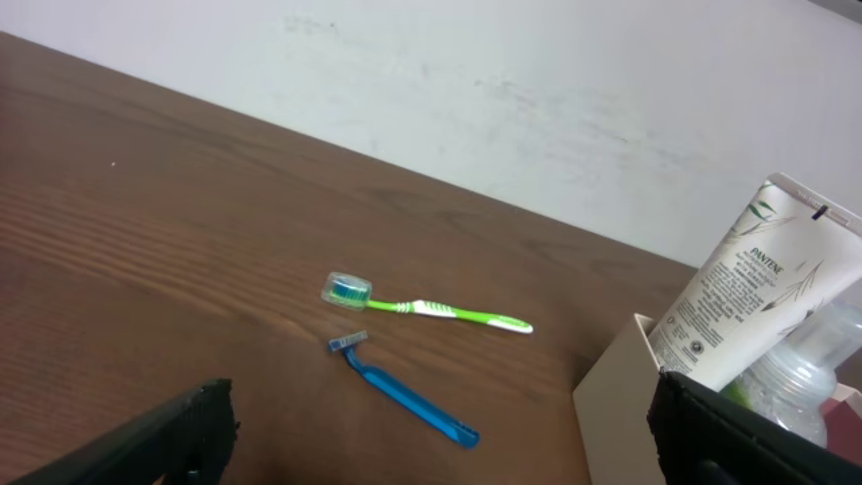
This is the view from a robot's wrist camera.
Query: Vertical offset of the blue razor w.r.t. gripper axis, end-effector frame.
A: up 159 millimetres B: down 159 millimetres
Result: B
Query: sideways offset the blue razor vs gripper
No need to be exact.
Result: right 14 millimetres
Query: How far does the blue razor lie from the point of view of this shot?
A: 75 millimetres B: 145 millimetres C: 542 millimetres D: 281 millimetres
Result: D
